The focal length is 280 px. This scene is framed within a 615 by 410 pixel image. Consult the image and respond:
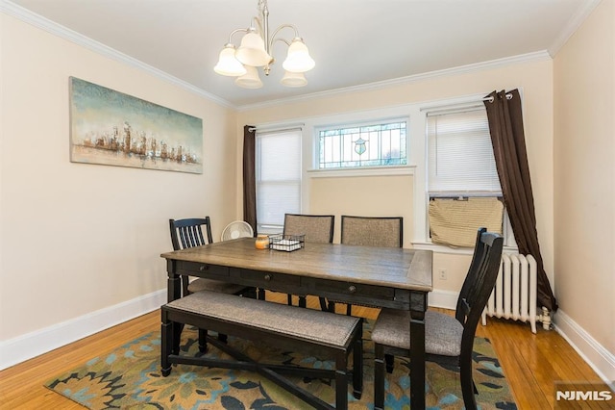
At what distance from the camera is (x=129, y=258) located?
271cm

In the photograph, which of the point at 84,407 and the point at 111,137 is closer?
the point at 84,407

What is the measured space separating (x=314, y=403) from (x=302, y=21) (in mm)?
2471

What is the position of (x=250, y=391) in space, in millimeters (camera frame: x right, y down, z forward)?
(-342, 1113, 1666)

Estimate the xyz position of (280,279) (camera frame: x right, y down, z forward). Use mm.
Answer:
(-166, 451, 1686)

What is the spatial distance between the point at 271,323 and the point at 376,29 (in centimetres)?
226

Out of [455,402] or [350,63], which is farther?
[350,63]

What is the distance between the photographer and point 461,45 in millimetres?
2438

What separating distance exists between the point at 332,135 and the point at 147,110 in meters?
2.08

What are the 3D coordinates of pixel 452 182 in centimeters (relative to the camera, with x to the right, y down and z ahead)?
(151, -24, 291)

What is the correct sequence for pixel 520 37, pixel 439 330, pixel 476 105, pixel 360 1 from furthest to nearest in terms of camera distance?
pixel 476 105
pixel 520 37
pixel 360 1
pixel 439 330

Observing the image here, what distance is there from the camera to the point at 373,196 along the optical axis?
3.24 m

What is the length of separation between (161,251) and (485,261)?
118 inches

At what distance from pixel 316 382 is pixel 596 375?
1.80 m

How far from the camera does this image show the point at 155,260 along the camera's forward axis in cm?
297

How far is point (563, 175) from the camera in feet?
7.68

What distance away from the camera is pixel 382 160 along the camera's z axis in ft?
10.8

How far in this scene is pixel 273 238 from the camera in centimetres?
235

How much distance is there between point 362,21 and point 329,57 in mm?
558

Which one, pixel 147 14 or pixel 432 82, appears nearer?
pixel 147 14

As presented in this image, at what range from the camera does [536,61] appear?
8.47ft

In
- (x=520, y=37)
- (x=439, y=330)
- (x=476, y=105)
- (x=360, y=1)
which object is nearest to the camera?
(x=439, y=330)

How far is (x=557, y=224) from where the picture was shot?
2.46 m
